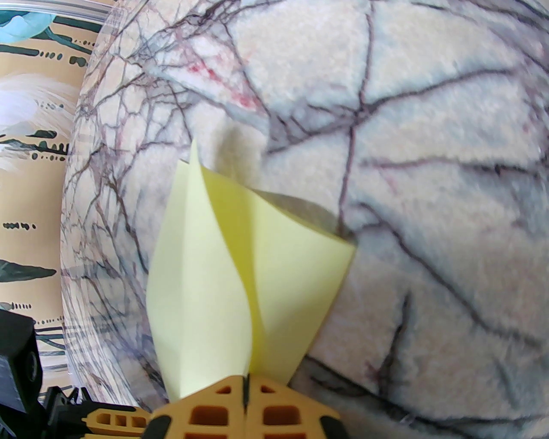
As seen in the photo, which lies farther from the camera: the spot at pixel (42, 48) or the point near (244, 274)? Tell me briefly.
The spot at pixel (42, 48) is the more distant one.
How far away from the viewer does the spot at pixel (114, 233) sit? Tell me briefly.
Somewhere near 8.2 in.
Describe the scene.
A yellow-orange gripper at the bottom of the view is at a folded piece of pale yellow paper. The paper is over a marble-patterned surface with dark veins and a few reddish marks. A tan patterned surface with dark and white shapes shows along the left side.
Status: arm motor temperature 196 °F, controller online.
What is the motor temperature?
196 °F
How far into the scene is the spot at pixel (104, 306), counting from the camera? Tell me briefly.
The spot at pixel (104, 306) sits about 9.3 in away.
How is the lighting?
The scene is brightly lit, with a soft shadow beside the paper.
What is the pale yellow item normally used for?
Paper like this is normally used for writing notes.
